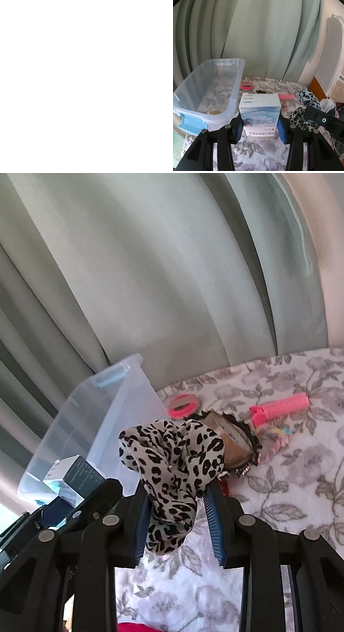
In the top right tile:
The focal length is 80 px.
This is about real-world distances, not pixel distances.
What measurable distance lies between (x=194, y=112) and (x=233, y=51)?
35.4 cm

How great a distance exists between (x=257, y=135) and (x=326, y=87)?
44.7 centimetres

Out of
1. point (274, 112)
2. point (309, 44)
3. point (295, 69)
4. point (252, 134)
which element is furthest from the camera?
point (295, 69)

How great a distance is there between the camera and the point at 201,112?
282 millimetres

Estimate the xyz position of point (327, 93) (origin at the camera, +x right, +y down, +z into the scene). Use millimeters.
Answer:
(385, 37, 325)

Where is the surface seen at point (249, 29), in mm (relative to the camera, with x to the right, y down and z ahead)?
(-42, -260, 311)

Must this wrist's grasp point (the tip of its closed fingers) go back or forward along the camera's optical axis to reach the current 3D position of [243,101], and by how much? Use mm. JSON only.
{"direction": "back", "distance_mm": 38}

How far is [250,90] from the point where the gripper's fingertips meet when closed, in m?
0.298

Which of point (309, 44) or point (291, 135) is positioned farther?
point (309, 44)

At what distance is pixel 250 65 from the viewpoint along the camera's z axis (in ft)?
1.521

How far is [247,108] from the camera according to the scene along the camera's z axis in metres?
0.086

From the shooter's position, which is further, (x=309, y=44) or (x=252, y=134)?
(x=309, y=44)

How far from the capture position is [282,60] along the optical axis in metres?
0.422

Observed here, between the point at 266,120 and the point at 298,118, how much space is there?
0.059 m

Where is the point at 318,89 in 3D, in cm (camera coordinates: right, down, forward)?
(37.2, 2.1, 39.8)

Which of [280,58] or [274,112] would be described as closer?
[274,112]

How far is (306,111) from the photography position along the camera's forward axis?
0.337ft

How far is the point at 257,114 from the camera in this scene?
0.294ft

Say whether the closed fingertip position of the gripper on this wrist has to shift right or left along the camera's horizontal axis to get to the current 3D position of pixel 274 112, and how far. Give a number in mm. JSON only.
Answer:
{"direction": "right", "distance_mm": 19}

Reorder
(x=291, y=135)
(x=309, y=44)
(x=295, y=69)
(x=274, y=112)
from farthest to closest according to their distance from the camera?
(x=295, y=69), (x=309, y=44), (x=274, y=112), (x=291, y=135)

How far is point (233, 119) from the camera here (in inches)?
3.65

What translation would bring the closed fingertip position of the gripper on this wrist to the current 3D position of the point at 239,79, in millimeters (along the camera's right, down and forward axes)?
(-54, -61, 99)

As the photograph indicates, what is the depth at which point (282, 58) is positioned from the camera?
0.415 m

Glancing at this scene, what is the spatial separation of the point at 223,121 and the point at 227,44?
37.5 cm

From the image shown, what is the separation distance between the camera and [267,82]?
0.510 metres

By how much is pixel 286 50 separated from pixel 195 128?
0.474 meters

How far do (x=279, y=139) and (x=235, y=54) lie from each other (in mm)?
441
